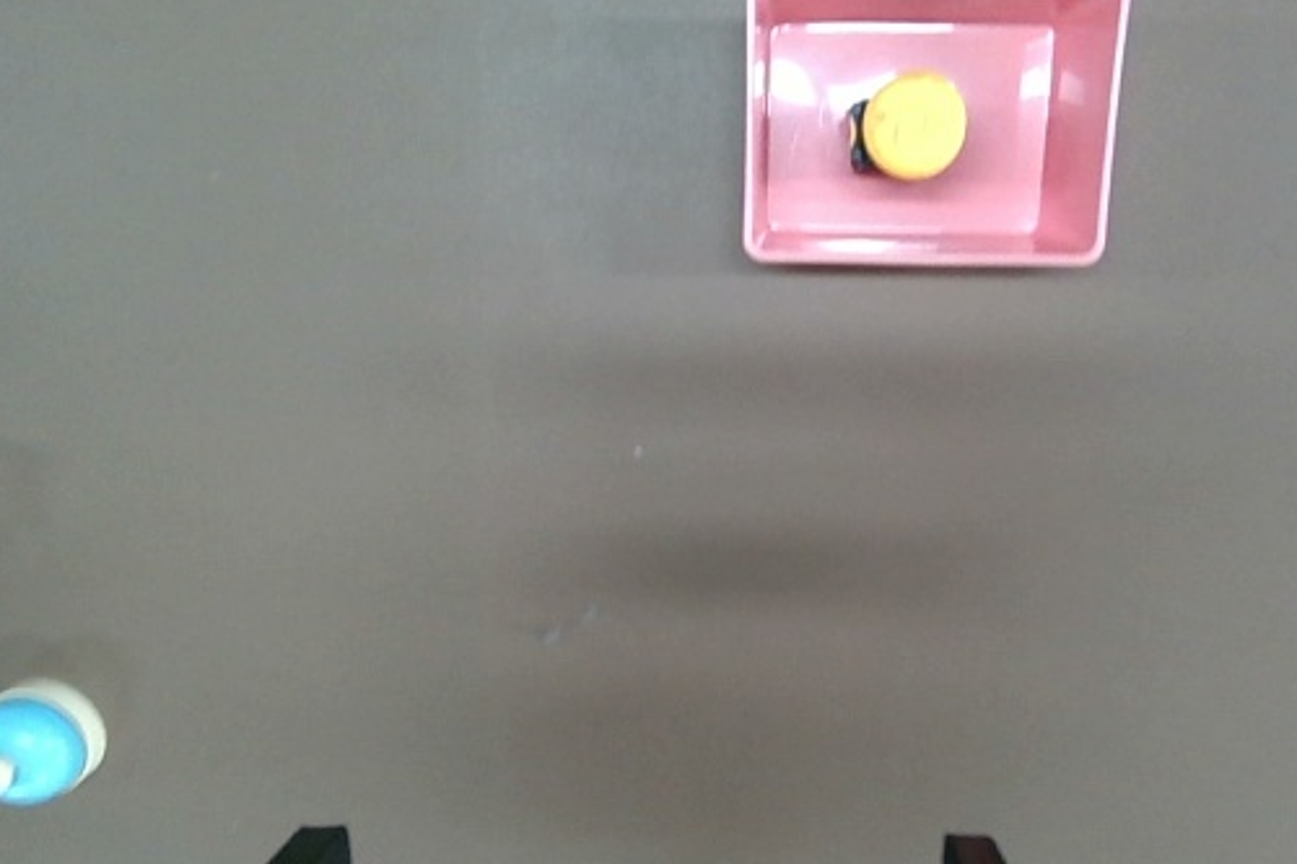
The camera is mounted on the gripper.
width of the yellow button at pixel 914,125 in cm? 4.0
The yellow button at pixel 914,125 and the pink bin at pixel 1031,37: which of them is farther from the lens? pink bin
